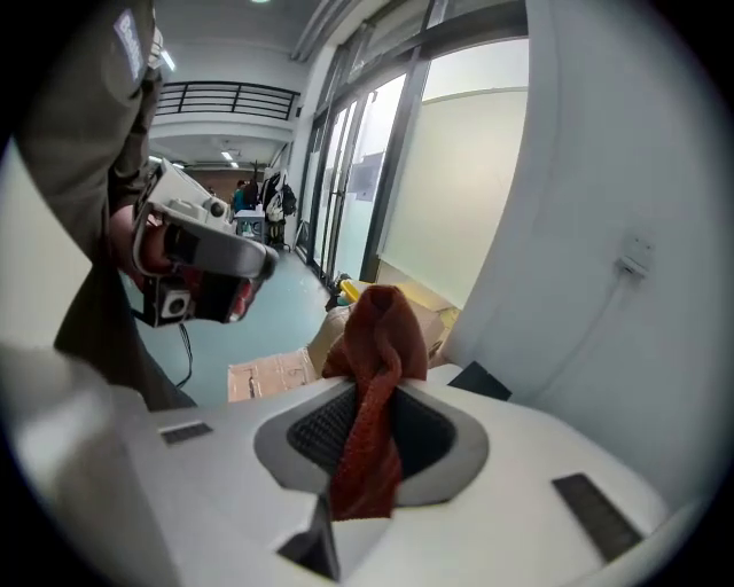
Can you tell if the spot at (479, 380) is closer to the camera than the spot at (374, 389)?

no

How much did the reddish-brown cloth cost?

Can't tell from the photo

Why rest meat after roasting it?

Resting helps the meat keep more of its juices when it is cut.

What depth does the camera see the spot at (327, 229) at? Roughly is fine.

1.85 m

i need the depth for the spot at (406, 214)
Roughly is fine.

1.08 m

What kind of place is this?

An indoor room with large glass doors

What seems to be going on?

Handling a reddish-brown cloth with a gripper

